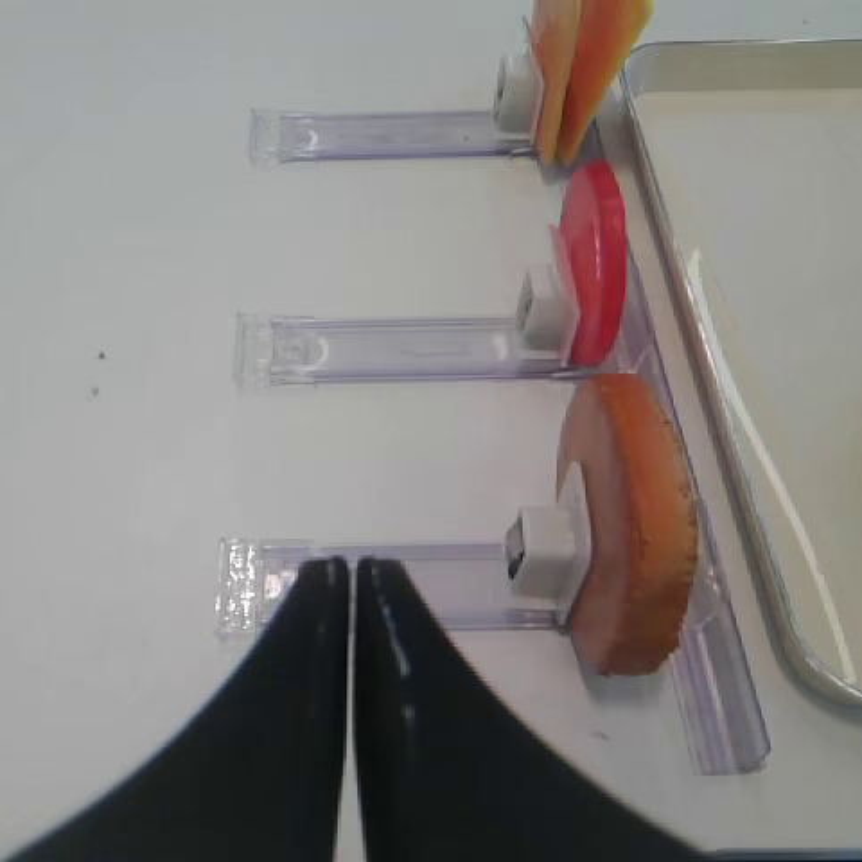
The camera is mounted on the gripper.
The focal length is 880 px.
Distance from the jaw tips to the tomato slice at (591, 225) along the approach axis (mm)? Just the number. 227
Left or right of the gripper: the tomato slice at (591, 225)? right
